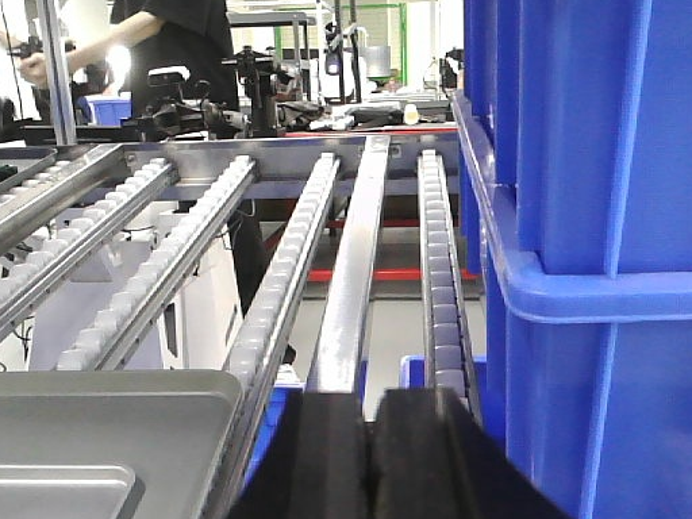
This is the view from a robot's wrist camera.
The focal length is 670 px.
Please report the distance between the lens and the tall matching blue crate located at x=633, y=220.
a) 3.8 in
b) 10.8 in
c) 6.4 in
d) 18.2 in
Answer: b
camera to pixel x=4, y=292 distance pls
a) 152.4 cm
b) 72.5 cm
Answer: b
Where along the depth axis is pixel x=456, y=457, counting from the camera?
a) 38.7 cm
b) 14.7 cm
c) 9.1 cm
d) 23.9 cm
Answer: c
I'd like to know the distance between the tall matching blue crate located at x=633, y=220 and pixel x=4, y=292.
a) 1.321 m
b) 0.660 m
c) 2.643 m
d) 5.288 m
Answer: b
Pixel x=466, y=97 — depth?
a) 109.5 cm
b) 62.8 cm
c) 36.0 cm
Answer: b
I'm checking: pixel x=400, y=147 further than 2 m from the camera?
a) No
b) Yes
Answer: a
